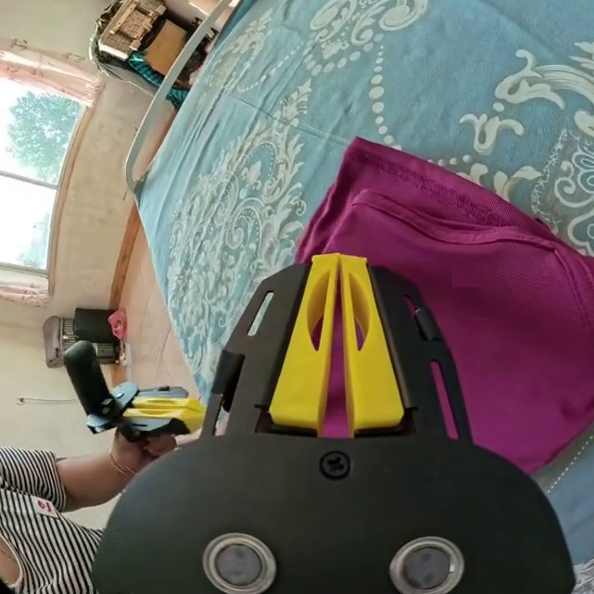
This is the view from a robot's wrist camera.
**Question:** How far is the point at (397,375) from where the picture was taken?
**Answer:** 6.9 centimetres

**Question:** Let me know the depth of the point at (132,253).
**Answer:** 299.9 centimetres

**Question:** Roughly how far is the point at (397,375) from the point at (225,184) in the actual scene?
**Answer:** 43.4 centimetres

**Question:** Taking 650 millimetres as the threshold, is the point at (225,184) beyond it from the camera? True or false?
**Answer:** false

